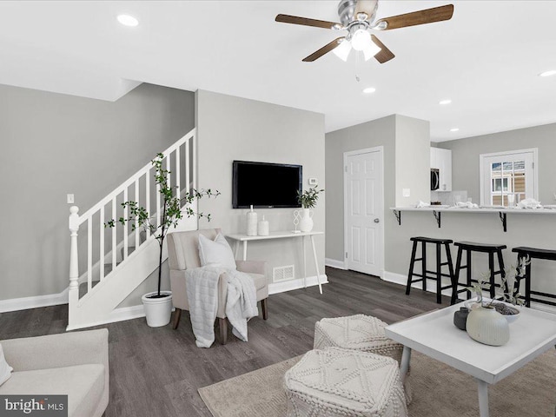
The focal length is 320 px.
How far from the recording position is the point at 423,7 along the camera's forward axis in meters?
2.22

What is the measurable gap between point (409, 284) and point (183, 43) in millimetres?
3749

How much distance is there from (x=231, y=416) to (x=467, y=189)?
682 cm

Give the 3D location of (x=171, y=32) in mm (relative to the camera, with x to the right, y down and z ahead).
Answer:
(-838, -1385, 2504)

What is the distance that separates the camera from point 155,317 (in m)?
3.07

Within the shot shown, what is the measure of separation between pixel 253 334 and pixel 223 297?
0.52 meters

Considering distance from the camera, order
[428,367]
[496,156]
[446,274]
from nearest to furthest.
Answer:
[428,367]
[446,274]
[496,156]

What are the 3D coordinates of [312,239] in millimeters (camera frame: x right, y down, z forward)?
(467, 419, 4324)

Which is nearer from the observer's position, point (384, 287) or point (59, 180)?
point (59, 180)

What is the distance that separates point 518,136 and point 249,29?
19.3 feet

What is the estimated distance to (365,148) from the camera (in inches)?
209

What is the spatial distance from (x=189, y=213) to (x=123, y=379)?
1670 mm

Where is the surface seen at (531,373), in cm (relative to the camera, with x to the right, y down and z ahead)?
(177, 115, 222)

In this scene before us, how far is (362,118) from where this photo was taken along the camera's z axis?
509 cm

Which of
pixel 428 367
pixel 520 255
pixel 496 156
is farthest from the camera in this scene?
pixel 496 156

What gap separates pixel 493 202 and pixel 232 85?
18.9 feet

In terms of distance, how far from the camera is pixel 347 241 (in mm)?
5641

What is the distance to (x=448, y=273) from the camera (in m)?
4.11

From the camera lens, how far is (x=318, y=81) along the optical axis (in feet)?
11.6

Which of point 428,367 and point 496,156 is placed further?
point 496,156

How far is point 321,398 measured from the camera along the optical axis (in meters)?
1.33

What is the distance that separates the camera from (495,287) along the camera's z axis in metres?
3.72
